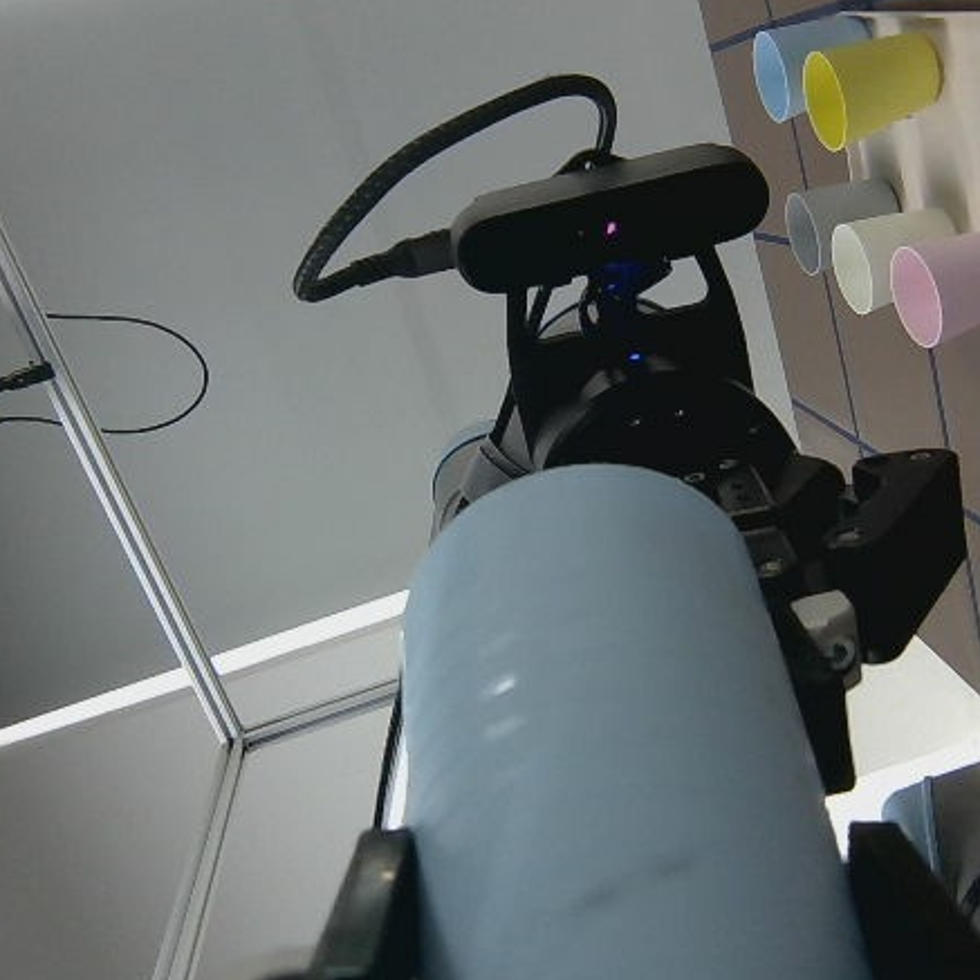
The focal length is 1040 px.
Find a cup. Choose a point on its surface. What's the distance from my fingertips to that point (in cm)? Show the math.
Where the fingertips would meet: pixel (631, 878), depth ≈ 16.0 cm
Cup: pixel (860, 86), depth ≈ 78.8 cm
Ahead = object depth - fingertip depth = 78.8 - 16.0 = 62.8 cm
Right of the fingertips ≈ 22.1 cm
Down from the fingertips ≈ -37.4 cm
Distance = √(ahead² + right² + down²) = √(62.8² + 22.1² + (-37.4)²) = 76.4 cm
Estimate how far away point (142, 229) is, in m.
2.043
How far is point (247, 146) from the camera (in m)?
1.983
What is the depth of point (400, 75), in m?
1.943
